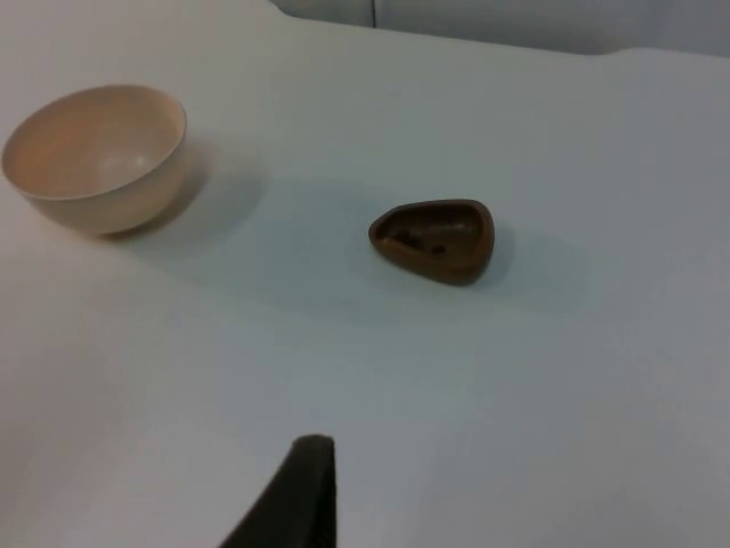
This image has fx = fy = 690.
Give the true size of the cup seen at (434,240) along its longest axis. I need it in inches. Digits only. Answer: 3.6
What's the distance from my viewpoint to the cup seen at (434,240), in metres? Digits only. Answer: 0.533
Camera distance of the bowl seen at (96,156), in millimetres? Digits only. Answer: 613
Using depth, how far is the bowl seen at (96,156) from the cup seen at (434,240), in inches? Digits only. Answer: 12.1
